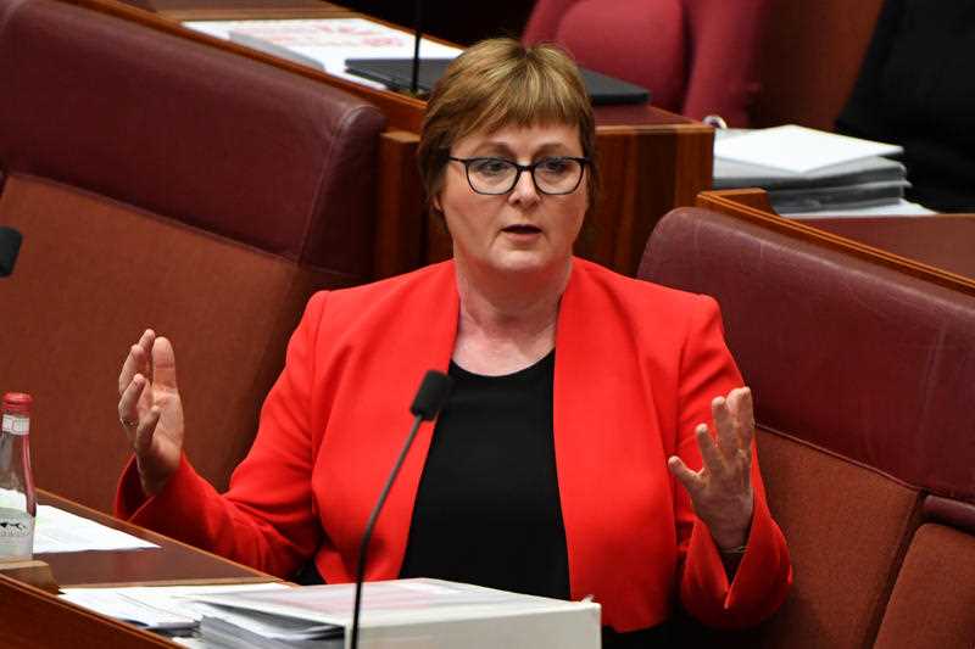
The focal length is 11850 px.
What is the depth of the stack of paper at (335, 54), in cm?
1155.8
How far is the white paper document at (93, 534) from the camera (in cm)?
1063.0
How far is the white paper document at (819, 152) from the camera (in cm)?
1145.8
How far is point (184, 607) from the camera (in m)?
10.402
